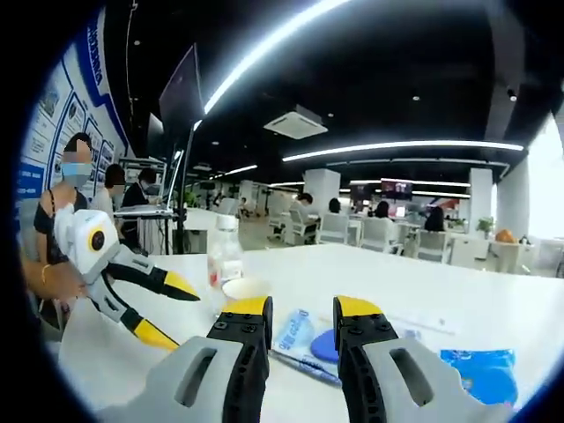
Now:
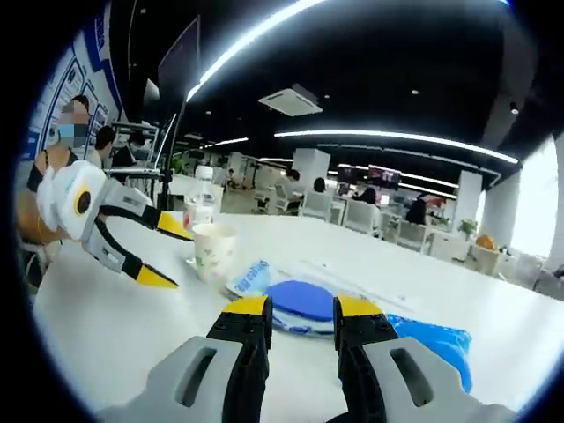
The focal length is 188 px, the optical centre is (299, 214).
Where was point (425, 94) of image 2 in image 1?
[425, 99]
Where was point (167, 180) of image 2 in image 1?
[182, 219]
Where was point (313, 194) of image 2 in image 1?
[328, 215]
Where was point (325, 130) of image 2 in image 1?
[332, 149]
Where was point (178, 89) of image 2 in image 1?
[182, 121]
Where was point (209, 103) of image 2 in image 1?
[215, 133]
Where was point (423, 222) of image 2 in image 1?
[442, 229]
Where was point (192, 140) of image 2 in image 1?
[201, 171]
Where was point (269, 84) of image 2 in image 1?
[272, 108]
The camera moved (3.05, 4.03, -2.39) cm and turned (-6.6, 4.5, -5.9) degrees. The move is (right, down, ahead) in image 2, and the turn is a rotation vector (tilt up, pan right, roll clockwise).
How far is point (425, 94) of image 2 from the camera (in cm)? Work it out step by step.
In image 1: (425, 99)
Lens distortion: too large to triangulate
Estimated depth ≈ 205.6 cm
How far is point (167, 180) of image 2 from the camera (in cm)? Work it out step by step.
In image 1: (182, 219)
Lens distortion: too large to triangulate
Estimated depth ≈ 71.5 cm
